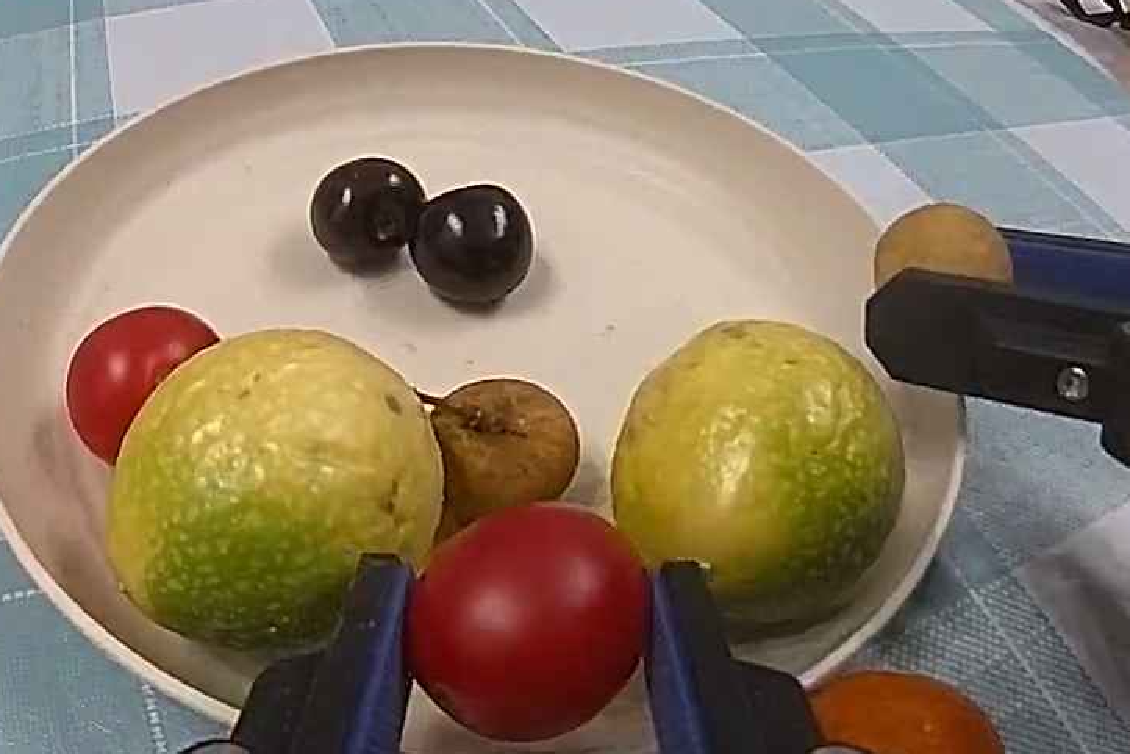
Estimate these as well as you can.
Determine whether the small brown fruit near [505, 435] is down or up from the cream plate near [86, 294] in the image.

down

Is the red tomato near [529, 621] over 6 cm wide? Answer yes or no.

No.

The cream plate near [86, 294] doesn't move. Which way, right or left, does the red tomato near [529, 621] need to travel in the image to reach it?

left

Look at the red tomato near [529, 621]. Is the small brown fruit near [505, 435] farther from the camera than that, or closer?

farther

